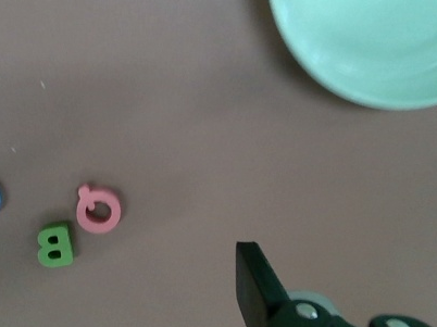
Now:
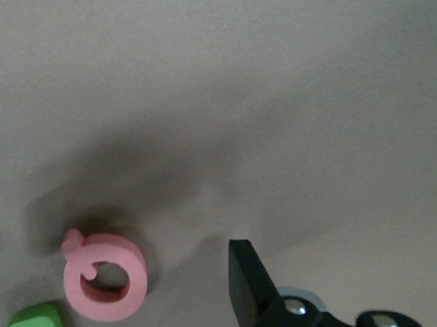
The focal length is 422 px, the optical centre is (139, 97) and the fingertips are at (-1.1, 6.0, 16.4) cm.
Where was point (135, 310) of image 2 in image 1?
[113, 227]
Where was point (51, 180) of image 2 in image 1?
[77, 155]
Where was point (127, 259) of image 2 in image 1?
[112, 201]
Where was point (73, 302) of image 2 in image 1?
[80, 222]
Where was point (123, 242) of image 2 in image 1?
[111, 192]
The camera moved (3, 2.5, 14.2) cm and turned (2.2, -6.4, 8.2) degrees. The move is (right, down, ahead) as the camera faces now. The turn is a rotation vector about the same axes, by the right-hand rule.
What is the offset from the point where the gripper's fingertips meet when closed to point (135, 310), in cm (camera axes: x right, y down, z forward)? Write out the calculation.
In image 1: (113, 227)
Lens distortion: small
Corrected for the turn = (113, 227) rotated by (-2.2, 6.4, -8.2) degrees = (180, 244)
Shift in y = 244 - 310 = -66 px
Pixels from centre = 244 - 97 = 147 px
Depth = (focal length · move down - pixels from centre · move ahead) / shift = (422 · 2.5 - 147 · 14.2) / (-66) = (1055 - 2087.4) / (-66) = -1032.4 / (-66) = 15.6 cm
Right of the camera = (x - centre x) · depth / focal length = (135 - 139) · 15.6 / 422 = -0.1 cm
Down from the camera = (y - centre y) · depth / focal length = (310 - 97) · 15.6 / 422 = 7.9 cm
From the fingertips = (right, down, depth) - fingertips = (-0.1, 7.9, 15.6) - (-1.1, 6.0, 16.4) = (1.0, 1.9, -0.8) cm
Is that point where the fingertips would close? no
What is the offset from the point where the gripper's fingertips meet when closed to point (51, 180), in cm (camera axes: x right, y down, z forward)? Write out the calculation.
In image 1: (77, 155)
Lens distortion: small
Corrected for the turn = (77, 155) rotated by (-2.2, 6.4, -8.2) degrees = (134, 176)
Shift in x = 134 - 51 = 83 px
Pixels from centre = 134 - 139 = -5 px
Depth = (focal length · move right - pixels from centre · move ahead) / shift = (422 · 3 - (-5) · 14.2) / 83 = (1266 - (-71)) / 83 = 1337 / 83 = 16.1 cm
Right of the camera = (x - centre x) · depth / focal length = (51 - 139) · 16.1 / 422 = -3.4 cm
Down from the camera = (y - centre y) · depth / focal length = (180 - 97) · 16.1 / 422 = 3.2 cm
From the fingertips = (right, down, depth) - fingertips = (-3.4, 3.2, 16.1) - (-1.1, 6.0, 16.4) = (-2.3, -2.8, -0.3) cm
Is that point where the fingertips would close? no
